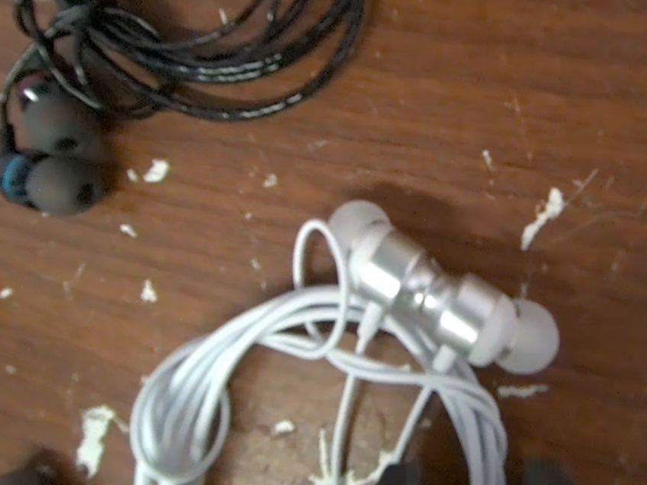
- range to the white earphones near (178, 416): 11.2 centimeters.
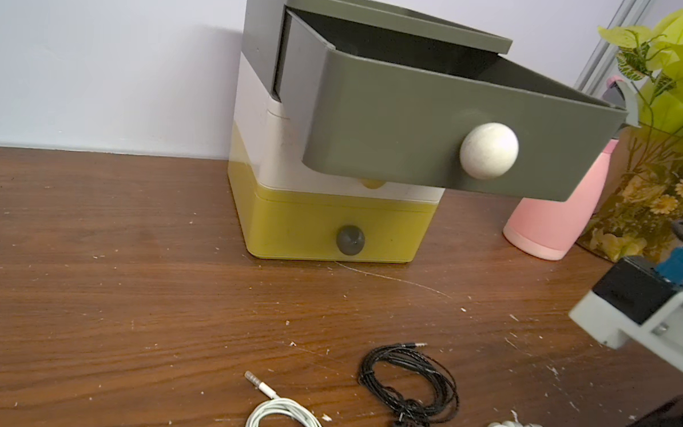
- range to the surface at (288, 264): 39.1 centimeters.
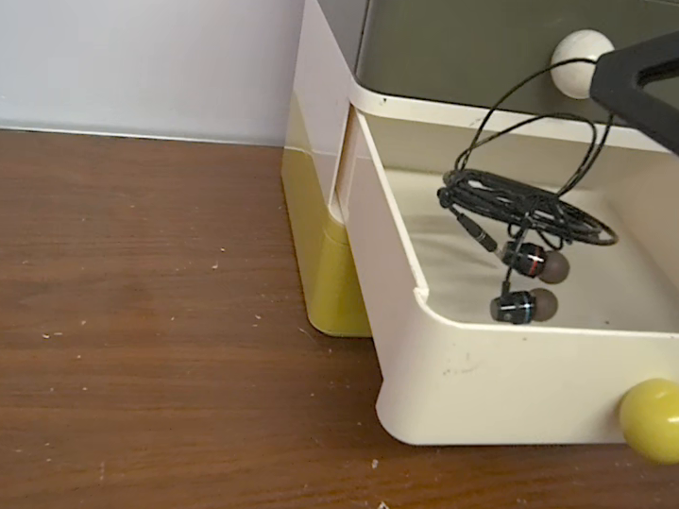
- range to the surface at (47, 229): 42.1 centimeters.
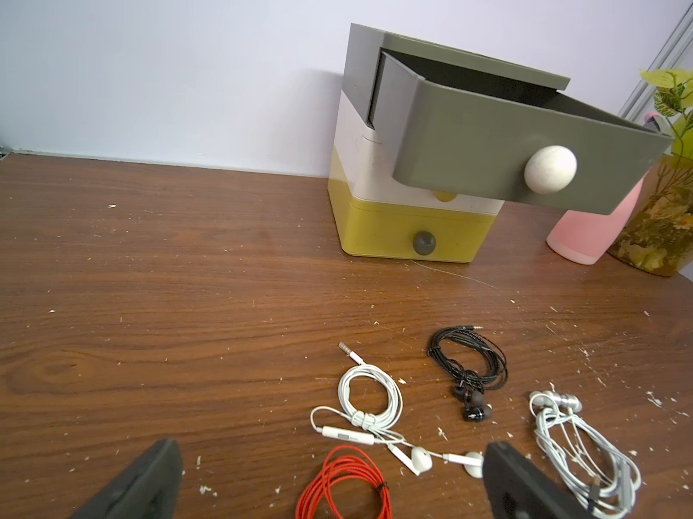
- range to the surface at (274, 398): 21.9 centimeters.
